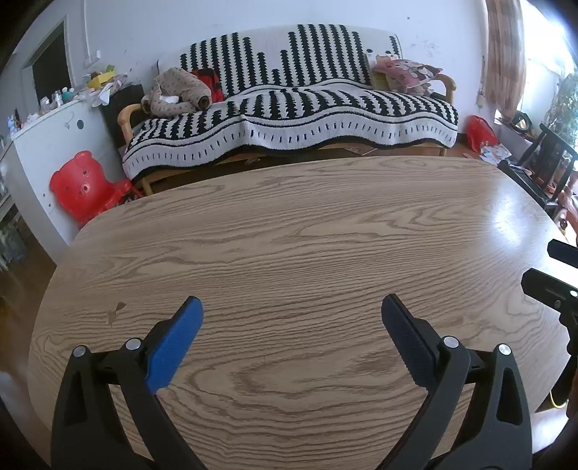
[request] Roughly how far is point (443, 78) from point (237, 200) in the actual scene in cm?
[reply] 123.4 centimetres
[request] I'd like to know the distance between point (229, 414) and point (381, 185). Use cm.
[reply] 38.9 centimetres
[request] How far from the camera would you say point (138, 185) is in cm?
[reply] 89.2 centimetres
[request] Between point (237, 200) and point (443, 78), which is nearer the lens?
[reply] point (237, 200)
